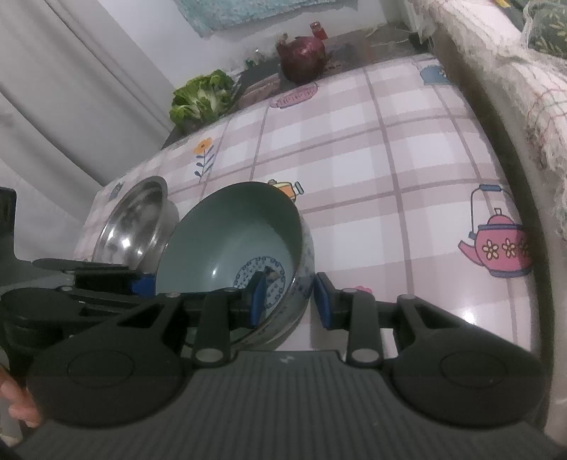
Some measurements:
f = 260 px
### Tell me which of pixel 466,372 and pixel 226,50 sits nearer to the lens.
pixel 466,372

### Which is at a greater distance from the camera, pixel 110,76 or pixel 242,279?
pixel 110,76

### which is deeper pixel 84,287 or pixel 172,67
pixel 172,67

### If you measured straight from pixel 226,50 to pixel 181,269 with a ruler, what would you get, in cm? Number only.
206.8

### If I'm looking through this camera, how far away is pixel 181,269, in cm? Number only.
17.1

